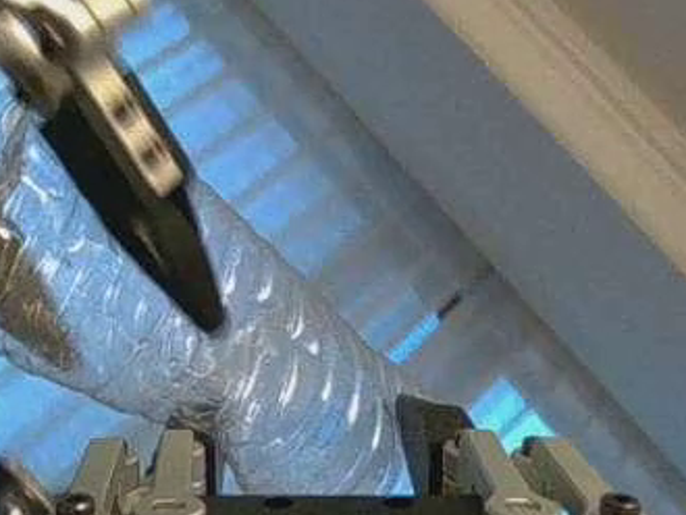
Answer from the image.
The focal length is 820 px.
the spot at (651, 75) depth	2020mm
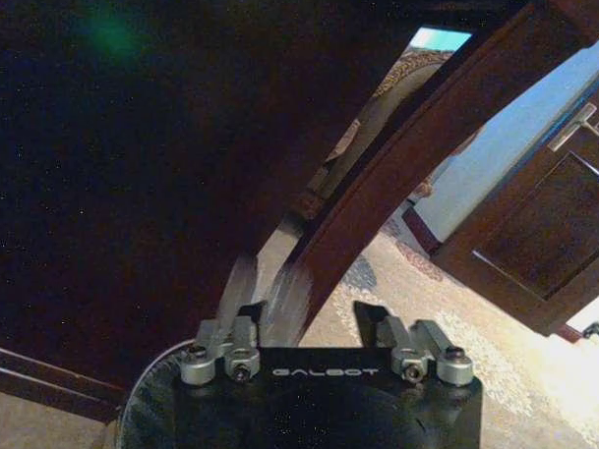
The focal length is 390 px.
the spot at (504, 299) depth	2075mm
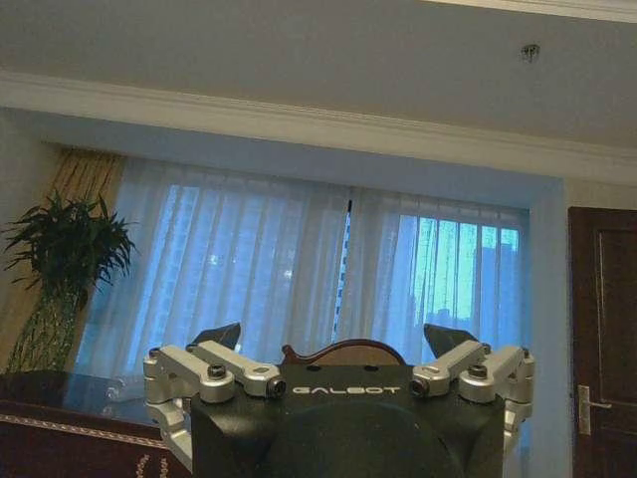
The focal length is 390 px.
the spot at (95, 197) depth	3231mm
